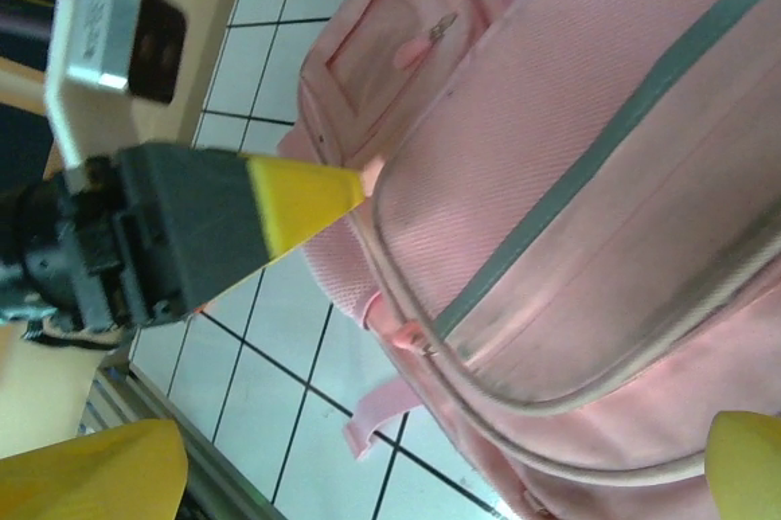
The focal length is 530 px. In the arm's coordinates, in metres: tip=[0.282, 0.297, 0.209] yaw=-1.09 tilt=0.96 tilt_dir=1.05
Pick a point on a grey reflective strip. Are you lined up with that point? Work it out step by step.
Grey reflective strip: pixel (632, 124)
Where the gripper would land if lowered straight down: (641, 426)
Error right in the picture: about 0.021 m
Error up in the picture: about 0.086 m
Picture right, in the arm's axes = (cos(yaw), sin(yaw)) = (cos(-1.09), sin(-1.09)) = (0.462, -0.887)
Picture up, in the arm's axes = (-sin(yaw), cos(yaw)) = (0.887, 0.462)
Move = error right * picture right + error up * picture up = 0.021 * (0.462, -0.887) + 0.086 * (0.887, 0.462) = (0.086, 0.021) m
Goal = tip + move = (0.282, 0.297) + (0.086, 0.021) = (0.368, 0.318) m
Length of the move = sqrt(0.086^2 + 0.021^2) = 0.089 m
Lined up (within 0.02 m)? 0.089 >= 0.02, so no
